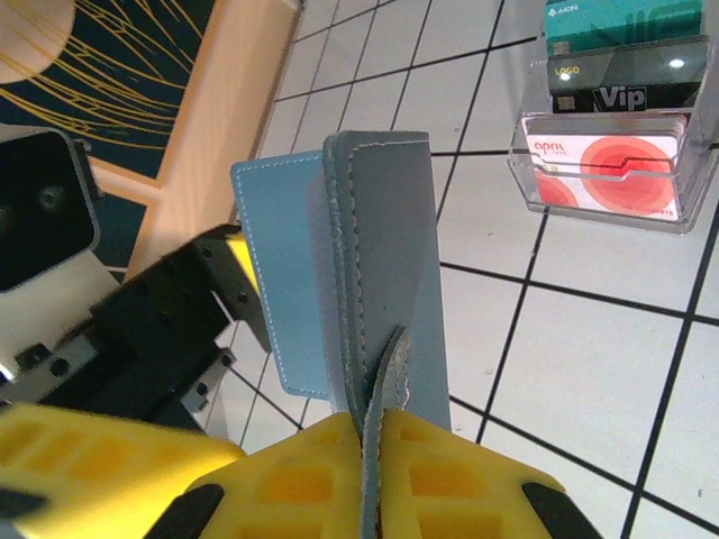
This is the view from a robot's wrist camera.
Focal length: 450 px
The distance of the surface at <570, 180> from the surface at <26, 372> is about 297 millimetres.
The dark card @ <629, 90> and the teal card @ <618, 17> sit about 41 millimetres from each other.
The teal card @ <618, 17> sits 248 millimetres from the camera.
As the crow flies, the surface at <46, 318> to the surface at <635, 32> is 322 millimetres.
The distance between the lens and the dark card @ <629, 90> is 250 millimetres.
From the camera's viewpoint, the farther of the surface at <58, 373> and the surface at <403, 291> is the surface at <58, 373>.
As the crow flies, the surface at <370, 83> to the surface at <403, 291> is 466 millimetres.
